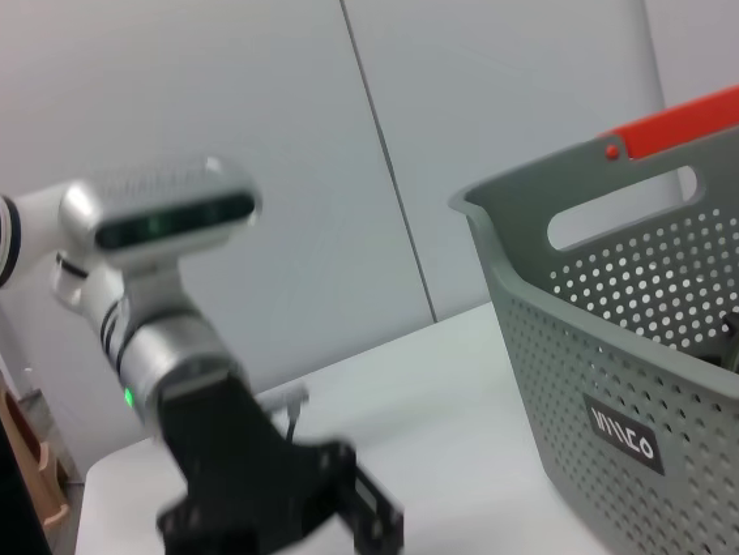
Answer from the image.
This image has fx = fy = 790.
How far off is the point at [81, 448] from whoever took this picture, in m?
~0.805 m.
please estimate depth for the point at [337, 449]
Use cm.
~41.4 cm.
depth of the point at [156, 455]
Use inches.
~29.7 in.
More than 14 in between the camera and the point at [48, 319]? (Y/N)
Y.
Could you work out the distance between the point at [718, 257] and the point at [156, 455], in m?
~0.521 m.
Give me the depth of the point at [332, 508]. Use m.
~0.414 m.
